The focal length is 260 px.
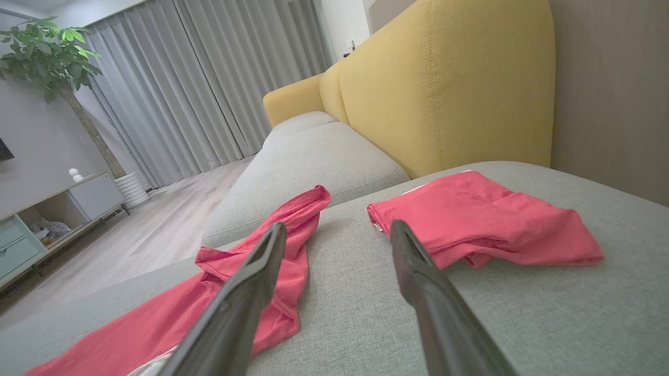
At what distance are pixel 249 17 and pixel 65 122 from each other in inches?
90.09

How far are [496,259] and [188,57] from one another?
3859 millimetres

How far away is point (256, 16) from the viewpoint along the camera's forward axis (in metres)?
2.961

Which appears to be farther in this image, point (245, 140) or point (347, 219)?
point (245, 140)

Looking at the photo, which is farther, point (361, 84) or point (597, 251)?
point (361, 84)

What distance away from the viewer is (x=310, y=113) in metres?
2.384

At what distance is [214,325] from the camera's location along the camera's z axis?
0.066m

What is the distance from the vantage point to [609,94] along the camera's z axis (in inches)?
17.98

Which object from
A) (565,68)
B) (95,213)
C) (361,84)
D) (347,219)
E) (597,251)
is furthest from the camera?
(95,213)

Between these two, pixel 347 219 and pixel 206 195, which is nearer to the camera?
pixel 347 219

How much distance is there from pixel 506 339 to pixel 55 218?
124.12 inches

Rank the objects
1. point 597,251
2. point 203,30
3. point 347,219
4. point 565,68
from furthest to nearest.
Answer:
point 203,30
point 565,68
point 347,219
point 597,251

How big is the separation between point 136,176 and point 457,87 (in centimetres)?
339.3

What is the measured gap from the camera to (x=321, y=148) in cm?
94.1

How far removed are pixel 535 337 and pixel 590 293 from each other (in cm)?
6.1

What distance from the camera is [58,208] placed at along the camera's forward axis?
2.068m

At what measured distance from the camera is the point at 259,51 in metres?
3.105

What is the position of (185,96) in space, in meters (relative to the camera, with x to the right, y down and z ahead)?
(-1.864, -1.410, 3.183)

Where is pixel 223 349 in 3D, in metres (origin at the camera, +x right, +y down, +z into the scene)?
(-0.028, 0.035, 0.064)

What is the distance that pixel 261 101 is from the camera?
3322 millimetres

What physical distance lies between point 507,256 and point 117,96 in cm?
425.6

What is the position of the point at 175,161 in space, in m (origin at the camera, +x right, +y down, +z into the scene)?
(-2.147, -0.651, 3.441)

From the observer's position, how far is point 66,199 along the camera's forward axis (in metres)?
2.047
